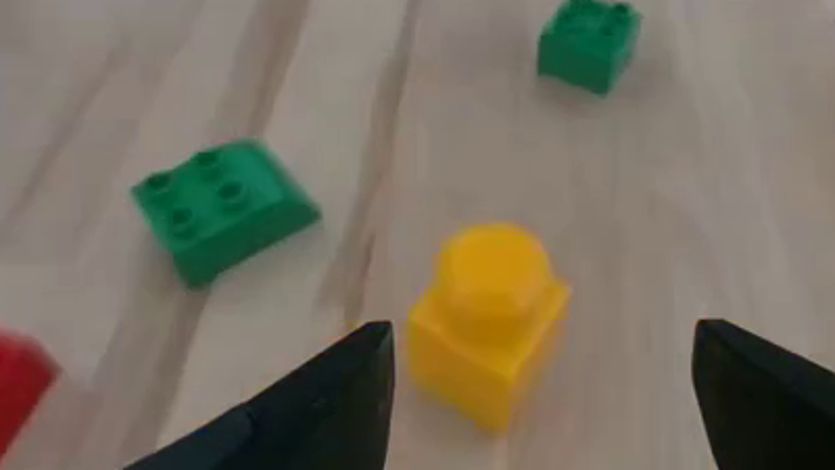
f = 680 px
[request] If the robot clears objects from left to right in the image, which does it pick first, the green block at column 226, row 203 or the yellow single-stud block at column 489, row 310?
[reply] The green block.
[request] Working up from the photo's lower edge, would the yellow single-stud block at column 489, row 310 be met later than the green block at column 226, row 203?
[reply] No.
